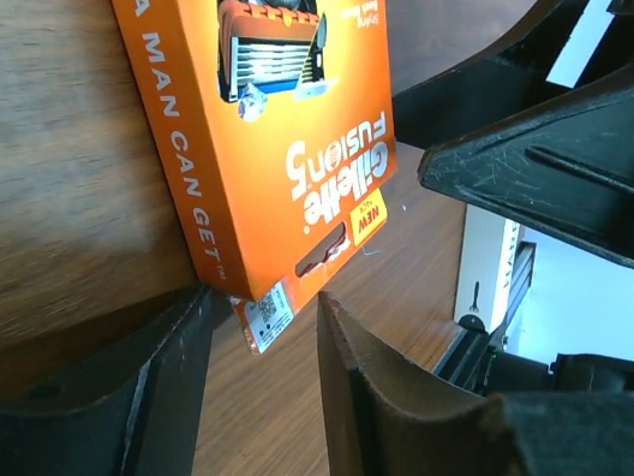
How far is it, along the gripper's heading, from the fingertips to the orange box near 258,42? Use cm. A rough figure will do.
4cm.
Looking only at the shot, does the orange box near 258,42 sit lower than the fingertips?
No.
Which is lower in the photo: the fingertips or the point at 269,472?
The point at 269,472.
